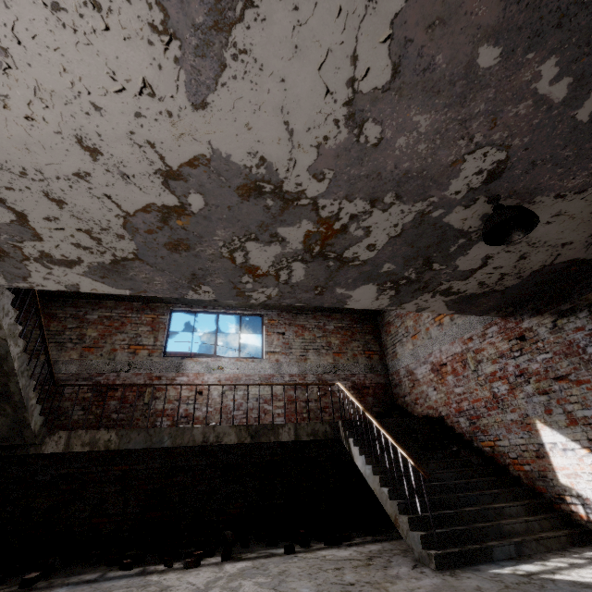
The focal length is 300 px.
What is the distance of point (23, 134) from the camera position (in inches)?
79.3

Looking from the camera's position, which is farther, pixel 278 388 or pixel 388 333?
pixel 388 333

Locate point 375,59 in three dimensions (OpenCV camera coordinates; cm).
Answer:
(47, -140, 175)

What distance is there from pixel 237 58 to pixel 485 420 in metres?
6.57

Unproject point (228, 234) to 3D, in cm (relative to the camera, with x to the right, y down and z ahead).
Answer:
(-69, -63, 301)

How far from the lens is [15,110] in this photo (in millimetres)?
1880

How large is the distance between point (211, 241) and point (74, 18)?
181cm

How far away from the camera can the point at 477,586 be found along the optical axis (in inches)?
111

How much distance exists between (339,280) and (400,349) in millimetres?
5203

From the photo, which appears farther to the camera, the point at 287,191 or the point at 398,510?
the point at 398,510

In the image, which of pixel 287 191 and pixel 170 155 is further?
pixel 287 191

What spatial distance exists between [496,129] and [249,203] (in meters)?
2.00

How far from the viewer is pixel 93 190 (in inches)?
96.2

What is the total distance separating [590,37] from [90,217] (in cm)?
380

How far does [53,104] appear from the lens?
6.10 ft

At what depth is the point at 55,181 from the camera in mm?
2354

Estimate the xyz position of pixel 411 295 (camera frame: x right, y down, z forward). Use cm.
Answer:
(172, -1, 442)

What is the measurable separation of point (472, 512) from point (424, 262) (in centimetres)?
348

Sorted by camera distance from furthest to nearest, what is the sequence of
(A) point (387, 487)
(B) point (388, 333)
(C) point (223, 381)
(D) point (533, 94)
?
(B) point (388, 333) → (C) point (223, 381) → (A) point (387, 487) → (D) point (533, 94)

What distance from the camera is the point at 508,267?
3.88 meters

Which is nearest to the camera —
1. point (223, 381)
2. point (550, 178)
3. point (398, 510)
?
point (550, 178)

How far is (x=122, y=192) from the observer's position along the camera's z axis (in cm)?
248

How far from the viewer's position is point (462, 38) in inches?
66.2
